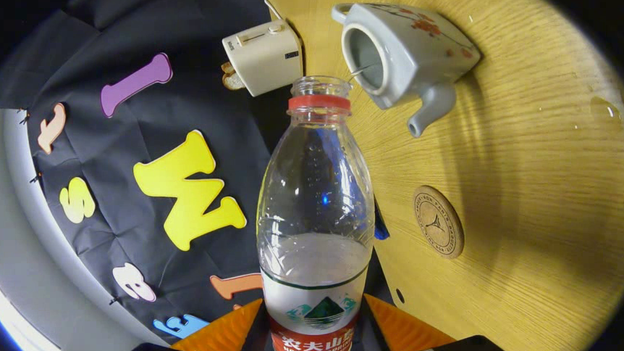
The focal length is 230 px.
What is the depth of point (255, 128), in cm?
52.2
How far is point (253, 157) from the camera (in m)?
0.535
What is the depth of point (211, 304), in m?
0.665
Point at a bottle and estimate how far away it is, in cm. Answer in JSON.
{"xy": [314, 233], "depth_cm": 9.0}
